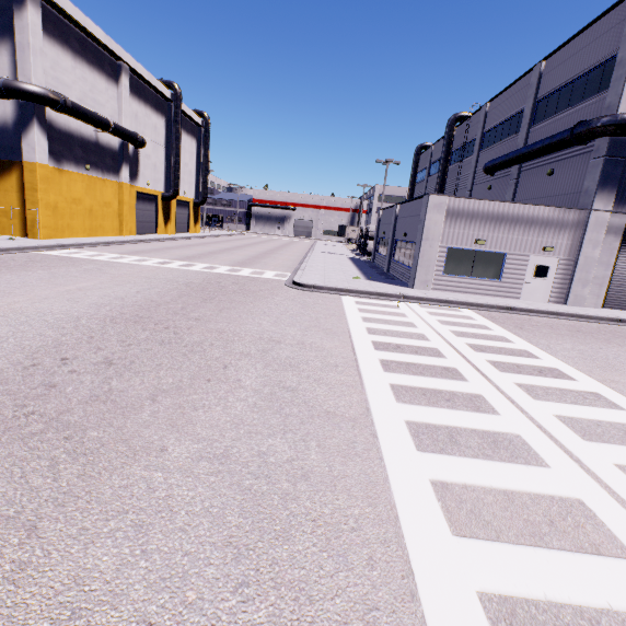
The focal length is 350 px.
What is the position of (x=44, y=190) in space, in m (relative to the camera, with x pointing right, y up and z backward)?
(-18.04, 8.20, -22.65)

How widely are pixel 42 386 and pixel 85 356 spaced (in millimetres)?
1345

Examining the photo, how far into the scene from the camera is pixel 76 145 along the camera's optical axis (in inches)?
1008

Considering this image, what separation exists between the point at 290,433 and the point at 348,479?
3.69 ft

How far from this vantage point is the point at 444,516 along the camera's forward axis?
399 cm

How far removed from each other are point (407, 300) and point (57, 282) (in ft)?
47.3

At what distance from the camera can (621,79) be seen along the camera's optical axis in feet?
54.4

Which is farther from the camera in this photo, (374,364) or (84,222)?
(84,222)

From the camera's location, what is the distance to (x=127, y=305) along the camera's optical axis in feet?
35.1

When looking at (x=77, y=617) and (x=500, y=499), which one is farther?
(x=500, y=499)

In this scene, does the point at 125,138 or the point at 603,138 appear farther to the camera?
the point at 125,138

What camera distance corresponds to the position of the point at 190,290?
1383 cm

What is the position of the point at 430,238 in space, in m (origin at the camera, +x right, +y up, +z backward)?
(6.08, 3.92, -18.26)

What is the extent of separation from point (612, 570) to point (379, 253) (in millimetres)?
30279

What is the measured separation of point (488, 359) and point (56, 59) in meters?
31.8

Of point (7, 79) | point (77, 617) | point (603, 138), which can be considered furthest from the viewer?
point (7, 79)

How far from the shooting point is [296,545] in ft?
11.1

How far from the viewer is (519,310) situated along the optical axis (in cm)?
1672

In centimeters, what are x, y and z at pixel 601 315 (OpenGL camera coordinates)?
(1339, -10, -1676)

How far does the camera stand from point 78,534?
126 inches

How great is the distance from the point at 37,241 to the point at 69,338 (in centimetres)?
1986

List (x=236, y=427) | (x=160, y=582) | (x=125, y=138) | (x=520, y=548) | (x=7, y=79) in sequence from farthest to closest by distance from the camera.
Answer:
(x=125, y=138)
(x=7, y=79)
(x=236, y=427)
(x=520, y=548)
(x=160, y=582)

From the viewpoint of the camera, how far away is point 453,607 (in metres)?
3.02
